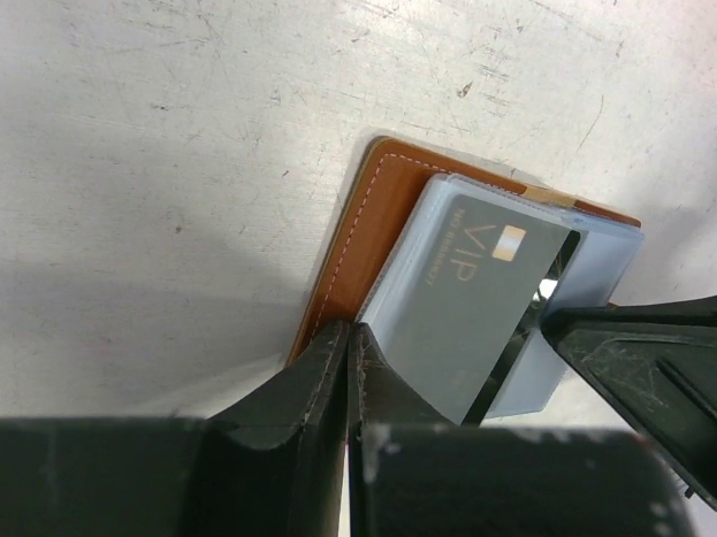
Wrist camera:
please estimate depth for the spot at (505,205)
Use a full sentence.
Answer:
The spot at (505,205) sits 15.1 centimeters from the camera.
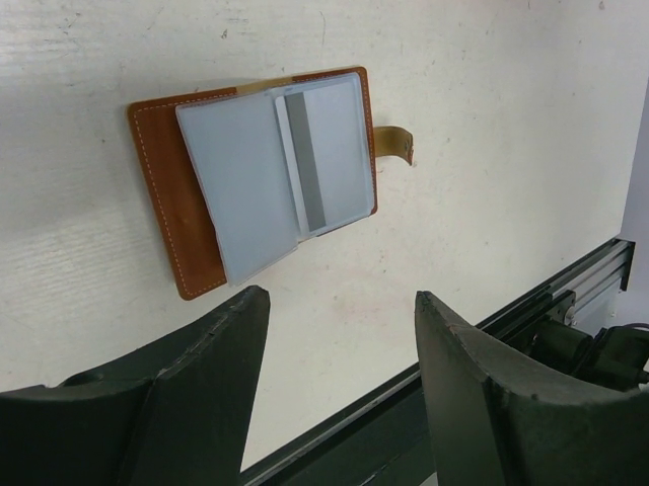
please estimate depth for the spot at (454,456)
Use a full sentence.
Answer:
The spot at (454,456) sits 8.7 centimeters from the camera.
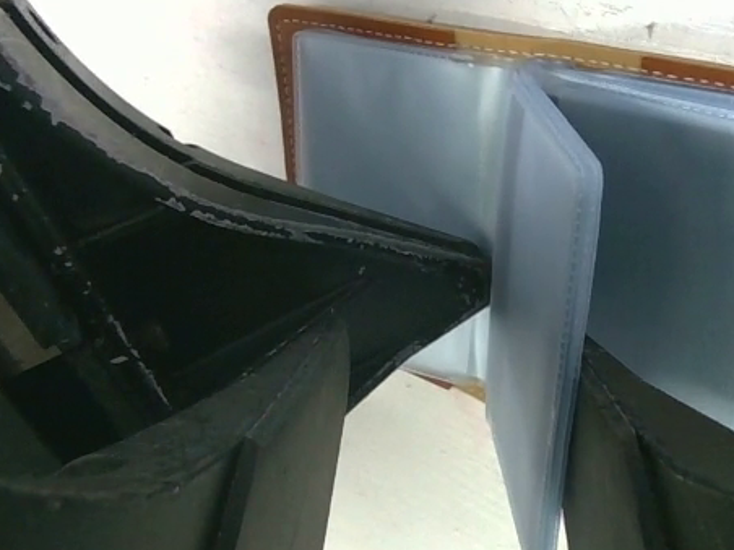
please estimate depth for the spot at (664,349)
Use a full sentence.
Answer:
The spot at (664,349) sits 15.0 centimeters from the camera.
